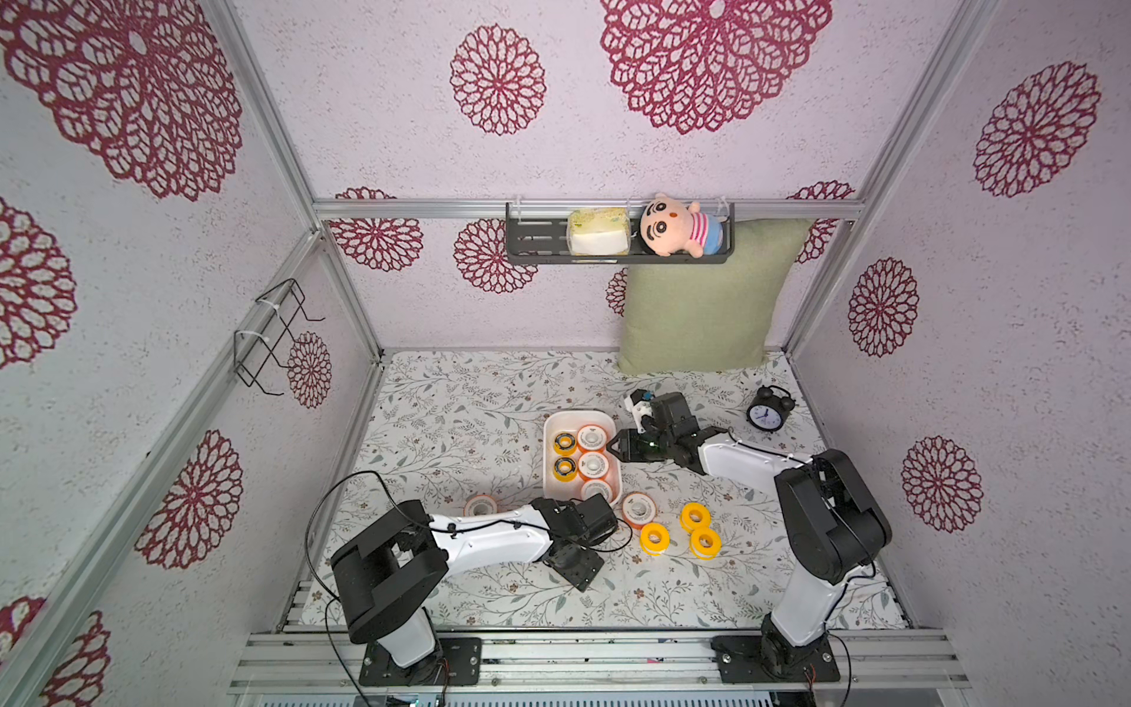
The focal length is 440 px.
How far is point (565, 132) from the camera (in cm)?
85.6
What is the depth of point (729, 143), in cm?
88.1
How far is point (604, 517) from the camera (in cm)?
69.0
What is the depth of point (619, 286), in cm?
114.3
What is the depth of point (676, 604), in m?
0.820
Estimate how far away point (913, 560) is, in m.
0.841
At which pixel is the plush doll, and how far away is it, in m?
(669, 226), 0.859 m
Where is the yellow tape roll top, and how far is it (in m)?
(694, 515), 0.920 m
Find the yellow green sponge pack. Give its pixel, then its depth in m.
(592, 231), 0.917 m
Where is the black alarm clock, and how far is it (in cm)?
(771, 405), 102.0 cm
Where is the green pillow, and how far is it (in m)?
(678, 317), 1.032 m
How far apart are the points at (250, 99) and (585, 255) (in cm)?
65.2
